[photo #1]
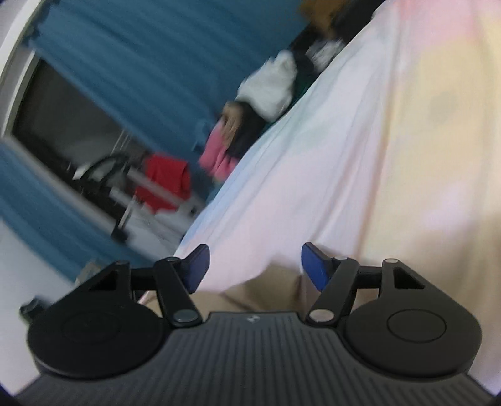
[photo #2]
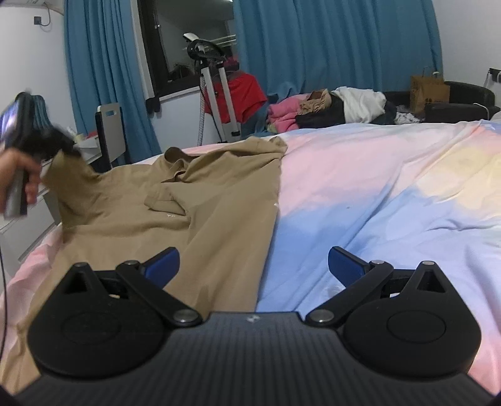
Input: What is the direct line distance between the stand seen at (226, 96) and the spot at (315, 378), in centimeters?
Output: 131.8
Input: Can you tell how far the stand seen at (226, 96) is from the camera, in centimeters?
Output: 120.5
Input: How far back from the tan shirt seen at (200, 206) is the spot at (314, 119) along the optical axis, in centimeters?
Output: 84.4
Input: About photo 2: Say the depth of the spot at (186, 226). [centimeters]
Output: 30.6
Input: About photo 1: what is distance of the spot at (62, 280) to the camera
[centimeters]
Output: 146.5
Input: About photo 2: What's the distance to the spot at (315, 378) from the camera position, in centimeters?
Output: 3.7
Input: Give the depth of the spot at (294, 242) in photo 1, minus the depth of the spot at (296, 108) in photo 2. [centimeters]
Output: -115.2
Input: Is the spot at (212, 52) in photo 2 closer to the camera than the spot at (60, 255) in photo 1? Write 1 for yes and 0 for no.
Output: 1
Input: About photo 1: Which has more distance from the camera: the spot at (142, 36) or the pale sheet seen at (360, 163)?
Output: spot at (142, 36)
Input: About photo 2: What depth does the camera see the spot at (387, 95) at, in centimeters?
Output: 138.9
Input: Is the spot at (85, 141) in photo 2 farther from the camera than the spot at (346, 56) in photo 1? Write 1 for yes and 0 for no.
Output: 1
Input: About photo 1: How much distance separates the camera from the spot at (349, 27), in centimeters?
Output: 60.4
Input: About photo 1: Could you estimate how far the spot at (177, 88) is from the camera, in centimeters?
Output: 121.9
